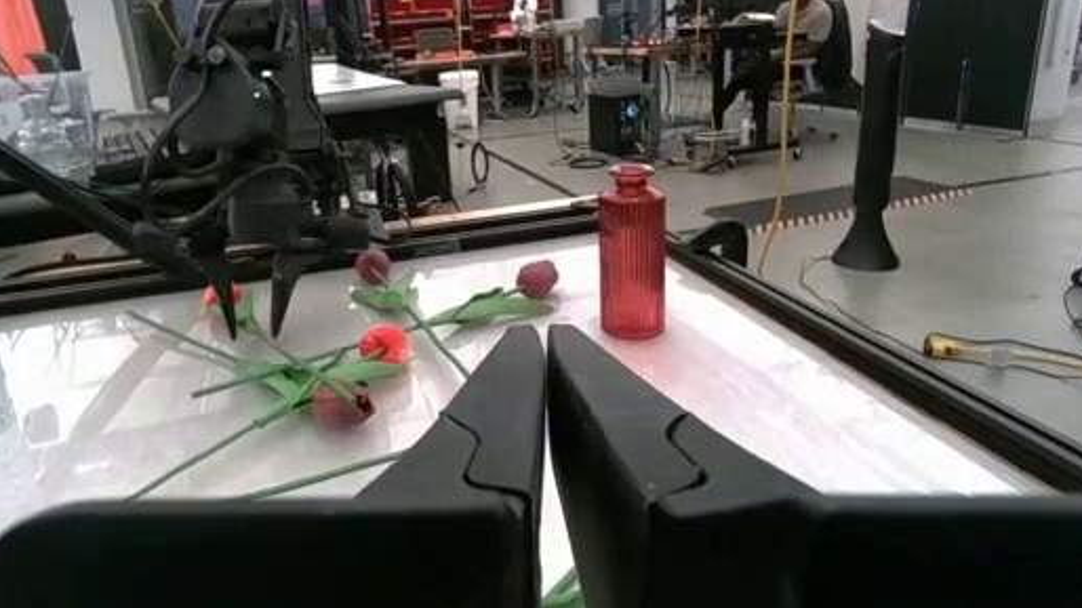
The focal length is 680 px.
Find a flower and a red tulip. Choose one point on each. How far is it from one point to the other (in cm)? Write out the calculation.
Flower: at (537, 278), depth: about 62.4 cm
Red tulip: at (339, 415), depth: about 43.1 cm
Offset in the image plane: about 16.1 cm
Depth offset = 62.4 - 43.1 = 19.3 cm
Distance = sqrt(offset in the image plane^2 + depth offset^2) = sqrt(16.1^2 + 19.3^2) = 25.1 cm
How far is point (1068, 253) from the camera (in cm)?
285.7
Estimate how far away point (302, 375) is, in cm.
49.4
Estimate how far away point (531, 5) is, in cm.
543.0
